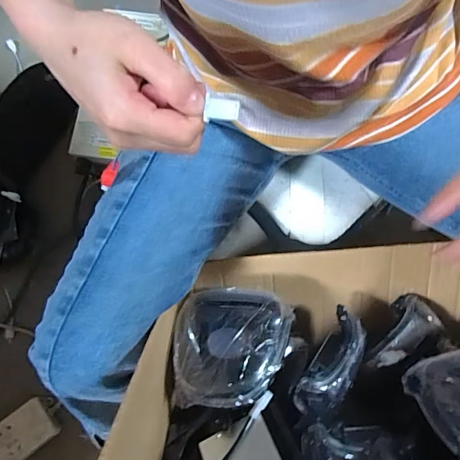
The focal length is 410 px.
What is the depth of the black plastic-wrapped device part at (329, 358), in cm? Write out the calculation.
Edge pixels: (358, 317), (307, 416)
Physical size: about 12.3 cm
Size in pixels = sqrt((358 - 307)^2 + (416 - 317)^2) = 111 px
Distance from the camera = focal length * physical size / size in pixels = 410 * 12.3 / 111 = 45.4 cm
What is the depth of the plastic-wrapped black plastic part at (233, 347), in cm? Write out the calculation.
Edge pixels: (171, 346), (288, 346)
Physical size: about 12.4 cm
Size in pixels = 288 - 171 = 117 px
Distance from the camera = focal length * physical size / size in pixels = 410 * 12.4 / 117 = 43.5 cm
